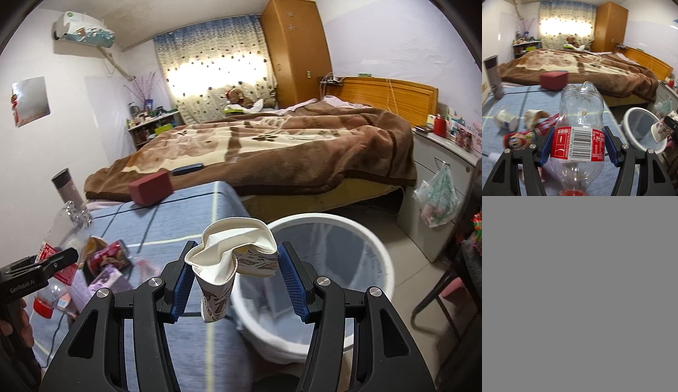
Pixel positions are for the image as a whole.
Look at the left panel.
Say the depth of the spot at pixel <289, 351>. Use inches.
5.5
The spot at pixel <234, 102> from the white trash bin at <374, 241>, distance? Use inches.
100.4
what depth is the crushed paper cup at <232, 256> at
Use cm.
9.2
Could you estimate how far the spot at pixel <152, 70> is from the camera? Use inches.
79.2
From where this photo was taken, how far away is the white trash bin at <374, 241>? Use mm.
226
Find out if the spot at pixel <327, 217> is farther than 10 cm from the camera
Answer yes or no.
Yes
